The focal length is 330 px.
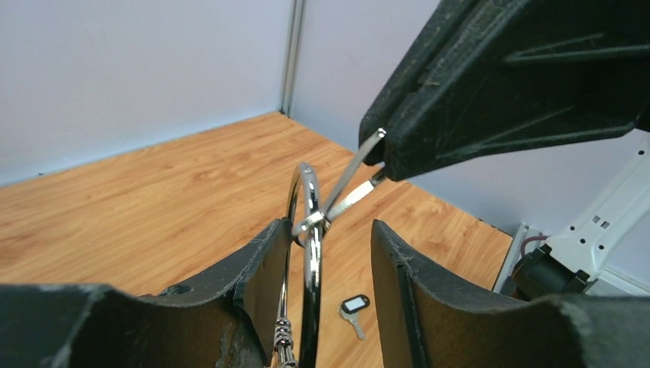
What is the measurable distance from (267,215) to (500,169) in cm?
51.9

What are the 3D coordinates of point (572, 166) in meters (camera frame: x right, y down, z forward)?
(0.479, -0.041, 0.651)

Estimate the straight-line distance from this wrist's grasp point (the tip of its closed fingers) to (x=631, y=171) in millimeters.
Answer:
401

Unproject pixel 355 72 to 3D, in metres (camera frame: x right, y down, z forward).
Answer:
(0.063, -0.298, 0.858)

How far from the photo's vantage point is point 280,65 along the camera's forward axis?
93.9 centimetres

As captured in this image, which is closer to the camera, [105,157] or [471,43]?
[471,43]

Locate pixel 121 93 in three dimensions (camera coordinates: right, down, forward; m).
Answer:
(-0.406, -0.181, 0.635)

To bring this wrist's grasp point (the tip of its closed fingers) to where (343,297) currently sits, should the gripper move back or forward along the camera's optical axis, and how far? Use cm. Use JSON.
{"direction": "forward", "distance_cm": 34.4}

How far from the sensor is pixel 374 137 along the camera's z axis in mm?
78

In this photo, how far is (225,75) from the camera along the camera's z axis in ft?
2.647

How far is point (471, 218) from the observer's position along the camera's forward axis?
729 millimetres

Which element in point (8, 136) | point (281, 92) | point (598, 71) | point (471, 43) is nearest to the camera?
point (471, 43)

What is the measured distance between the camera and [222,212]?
0.588 m

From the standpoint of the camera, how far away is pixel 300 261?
53.2 cm

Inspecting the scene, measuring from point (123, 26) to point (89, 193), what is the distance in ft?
0.991

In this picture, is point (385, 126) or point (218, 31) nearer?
point (385, 126)

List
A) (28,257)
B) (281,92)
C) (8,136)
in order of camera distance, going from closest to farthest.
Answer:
(28,257) < (8,136) < (281,92)

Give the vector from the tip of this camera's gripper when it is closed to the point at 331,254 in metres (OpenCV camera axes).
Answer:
(0.002, 0.096, 0.409)

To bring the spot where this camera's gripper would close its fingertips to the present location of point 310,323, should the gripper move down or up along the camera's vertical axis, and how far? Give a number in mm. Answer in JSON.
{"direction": "down", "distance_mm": 26}

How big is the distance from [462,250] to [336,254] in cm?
25.6

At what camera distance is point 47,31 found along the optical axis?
0.508 meters

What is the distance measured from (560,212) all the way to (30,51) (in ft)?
3.292

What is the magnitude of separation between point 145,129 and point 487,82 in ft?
2.545

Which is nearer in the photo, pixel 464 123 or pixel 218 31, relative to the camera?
pixel 464 123

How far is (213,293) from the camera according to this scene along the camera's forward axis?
71mm

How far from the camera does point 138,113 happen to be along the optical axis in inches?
26.78

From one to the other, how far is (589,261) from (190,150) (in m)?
0.721
